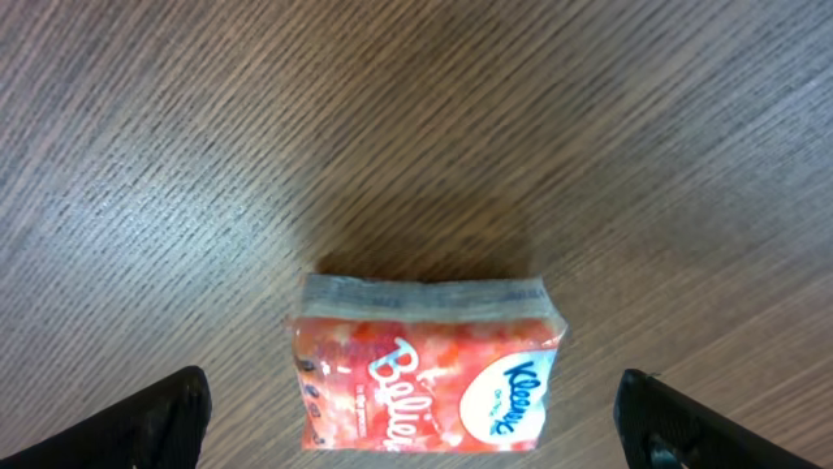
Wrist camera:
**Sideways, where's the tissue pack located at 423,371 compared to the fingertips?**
0.3cm to the right.

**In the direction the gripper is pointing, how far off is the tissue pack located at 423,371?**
1.0cm.

